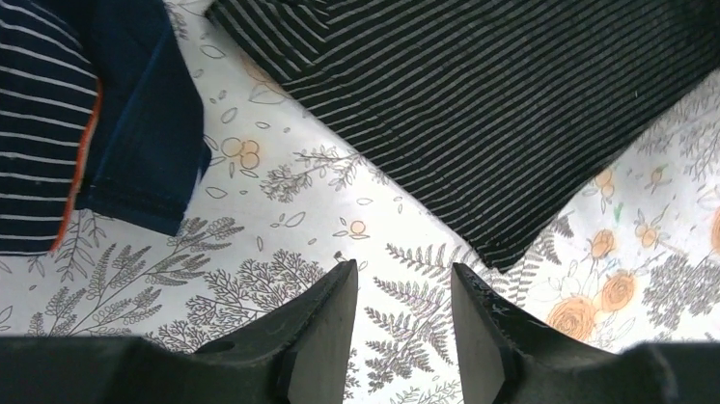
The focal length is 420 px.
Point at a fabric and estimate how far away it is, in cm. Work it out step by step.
Location: (49, 95)
Endpoints: (49, 12), (49, 250)
Apparent span = 250 − 12 = 238 px
True span ≈ 7.8 cm
Depth = focal length × true span ÷ apparent span = 420 × 7.8 ÷ 238 = 13.8 cm
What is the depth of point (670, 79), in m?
0.251
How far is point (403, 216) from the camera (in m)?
0.225
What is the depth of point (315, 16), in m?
0.187
